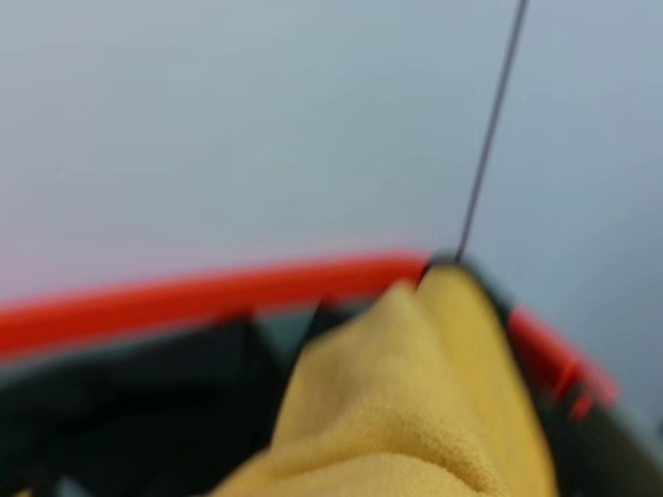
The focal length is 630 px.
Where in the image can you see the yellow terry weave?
[414,414]

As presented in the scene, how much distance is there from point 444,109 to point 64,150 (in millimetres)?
180

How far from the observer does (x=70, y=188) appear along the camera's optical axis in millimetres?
264

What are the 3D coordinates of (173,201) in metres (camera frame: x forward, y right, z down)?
(0.285, -0.068, -0.023)

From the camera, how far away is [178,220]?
0.953 feet

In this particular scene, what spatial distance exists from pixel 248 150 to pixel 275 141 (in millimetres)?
13

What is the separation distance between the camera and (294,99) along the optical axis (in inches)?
11.23

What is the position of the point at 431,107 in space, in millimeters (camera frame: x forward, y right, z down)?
(317, 53, -72)

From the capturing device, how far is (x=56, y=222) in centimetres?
26.8

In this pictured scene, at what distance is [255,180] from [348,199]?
0.05m

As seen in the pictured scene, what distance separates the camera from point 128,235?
28.4 centimetres

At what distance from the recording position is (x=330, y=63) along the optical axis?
28.3 cm

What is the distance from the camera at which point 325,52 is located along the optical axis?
0.28m

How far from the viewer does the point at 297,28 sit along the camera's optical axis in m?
0.27

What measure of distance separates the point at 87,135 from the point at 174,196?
45 millimetres
